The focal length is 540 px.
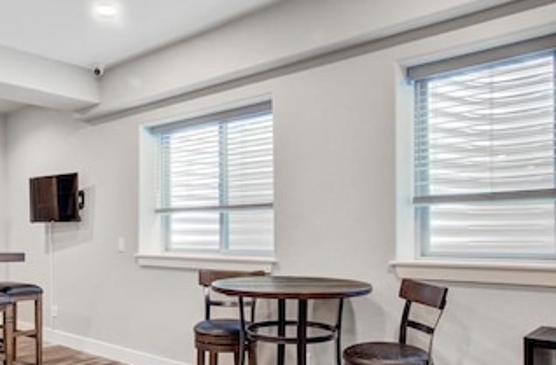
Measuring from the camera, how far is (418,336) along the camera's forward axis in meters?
3.11

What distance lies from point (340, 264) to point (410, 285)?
0.54 m

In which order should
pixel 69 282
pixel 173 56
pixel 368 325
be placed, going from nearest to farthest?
pixel 368 325, pixel 173 56, pixel 69 282

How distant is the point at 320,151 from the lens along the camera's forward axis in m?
3.55

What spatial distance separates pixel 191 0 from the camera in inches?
142

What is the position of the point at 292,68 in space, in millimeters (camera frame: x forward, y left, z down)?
(3736, -72, -738)

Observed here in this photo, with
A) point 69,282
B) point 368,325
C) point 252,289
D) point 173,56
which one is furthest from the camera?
point 69,282

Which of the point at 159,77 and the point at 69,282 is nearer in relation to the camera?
the point at 159,77

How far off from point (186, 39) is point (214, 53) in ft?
1.13

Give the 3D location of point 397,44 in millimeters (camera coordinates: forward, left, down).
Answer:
(3314, -646, -765)

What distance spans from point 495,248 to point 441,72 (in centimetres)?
102

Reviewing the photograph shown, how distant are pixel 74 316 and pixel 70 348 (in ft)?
1.05

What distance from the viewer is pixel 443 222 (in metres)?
3.25

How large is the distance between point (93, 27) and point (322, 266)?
7.78 ft

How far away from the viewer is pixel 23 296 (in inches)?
161

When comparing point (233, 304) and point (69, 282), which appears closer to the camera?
point (233, 304)

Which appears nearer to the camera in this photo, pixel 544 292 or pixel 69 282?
pixel 544 292

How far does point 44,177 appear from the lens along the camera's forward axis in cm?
534

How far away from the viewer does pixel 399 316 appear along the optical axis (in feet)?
10.4

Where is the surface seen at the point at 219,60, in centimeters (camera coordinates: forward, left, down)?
(398, 44, -87)

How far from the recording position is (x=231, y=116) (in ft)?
13.8

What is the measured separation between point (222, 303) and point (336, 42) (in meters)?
1.84

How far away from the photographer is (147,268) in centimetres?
447
